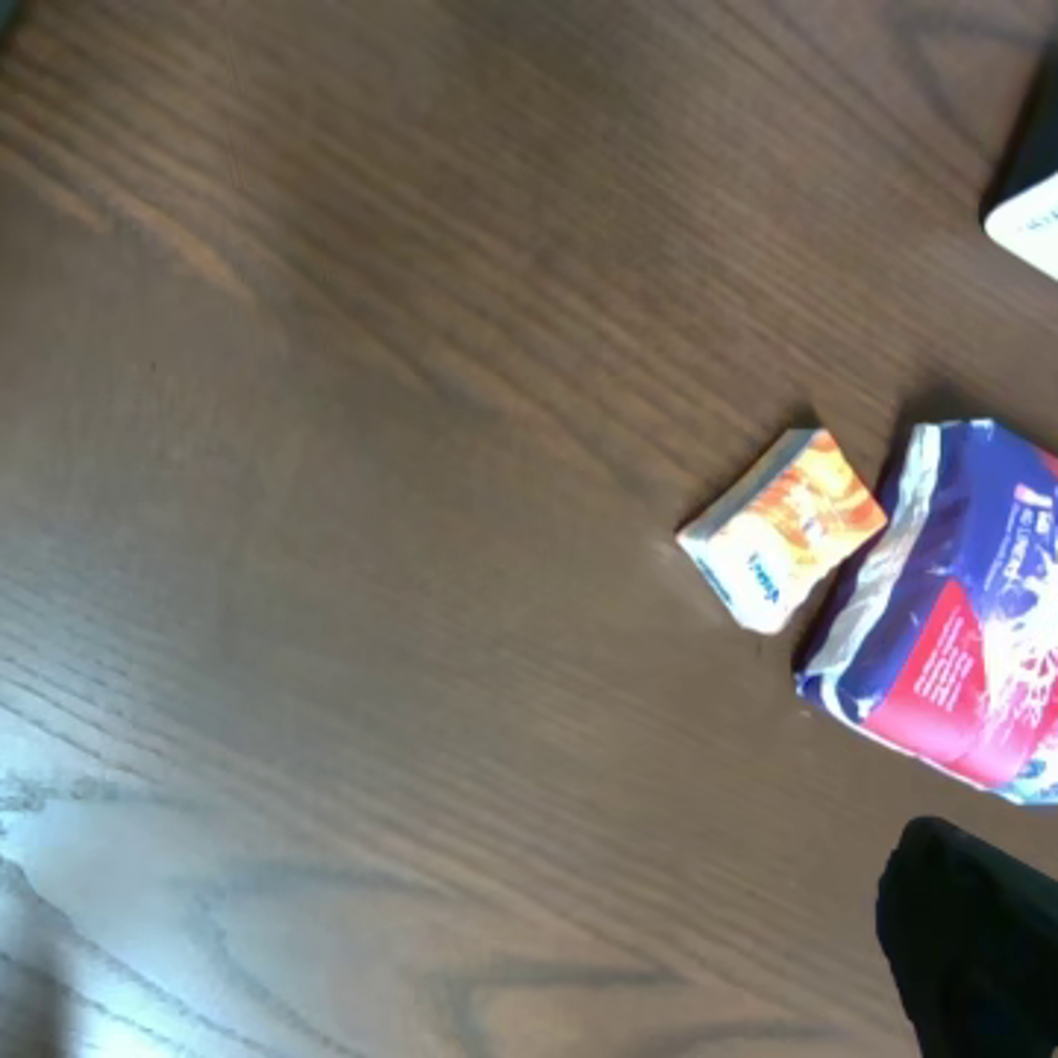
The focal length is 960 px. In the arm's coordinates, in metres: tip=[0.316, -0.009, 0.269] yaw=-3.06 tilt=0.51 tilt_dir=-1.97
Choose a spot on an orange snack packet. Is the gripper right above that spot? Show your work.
Orange snack packet: at (797, 515)
Spot straight below the gripper: (232, 614)
Error right in the image: about 0.220 m
Error up in the image: about 0.041 m
Image right, in the arm's axes = (cos(yaw), sin(yaw)) = (cos(-3.06), sin(-3.06)) = (-0.997, -0.082)
Image up, in the arm's axes = (-sin(yaw), cos(yaw)) = (0.082, -0.997)
Move = error right * image right + error up * image up = 0.220 * (-0.997, -0.082) + 0.041 * (0.082, -0.997) = (-0.216, -0.059) m
New position = tip + move = (0.316, -0.009) + (-0.216, -0.059) = (0.100, -0.068) m
Length of the move = sqrt((-0.216)^2 + (-0.059)^2) = 0.224 m
Lined up (within 0.02 m)? 0.224 >= 0.02, so no
